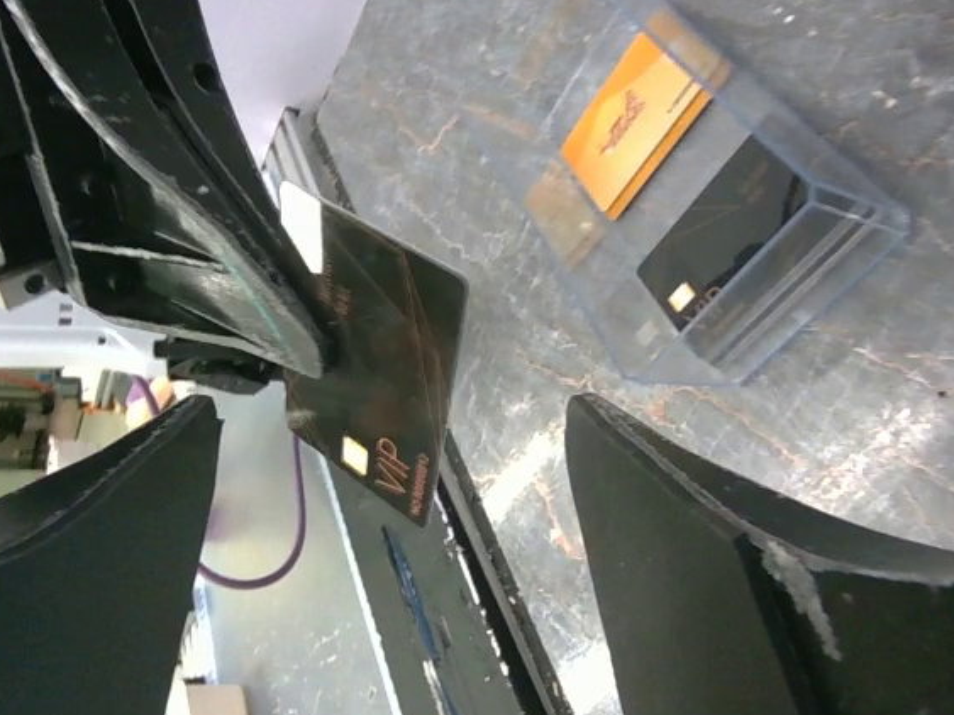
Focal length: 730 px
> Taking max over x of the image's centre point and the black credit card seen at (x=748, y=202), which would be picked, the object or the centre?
the object
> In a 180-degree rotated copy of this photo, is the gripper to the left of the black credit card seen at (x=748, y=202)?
no
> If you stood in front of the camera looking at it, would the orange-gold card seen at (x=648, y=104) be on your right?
no
